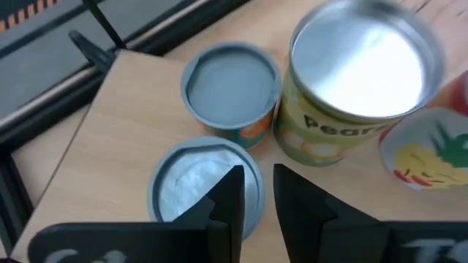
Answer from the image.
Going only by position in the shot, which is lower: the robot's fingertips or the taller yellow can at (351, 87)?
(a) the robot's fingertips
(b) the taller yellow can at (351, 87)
a
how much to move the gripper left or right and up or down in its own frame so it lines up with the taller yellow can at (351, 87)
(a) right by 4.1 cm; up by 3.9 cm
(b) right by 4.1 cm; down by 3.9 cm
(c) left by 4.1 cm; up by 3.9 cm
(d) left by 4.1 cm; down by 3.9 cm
a
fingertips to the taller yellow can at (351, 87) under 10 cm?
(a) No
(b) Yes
b
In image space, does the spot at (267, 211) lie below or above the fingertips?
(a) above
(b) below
b
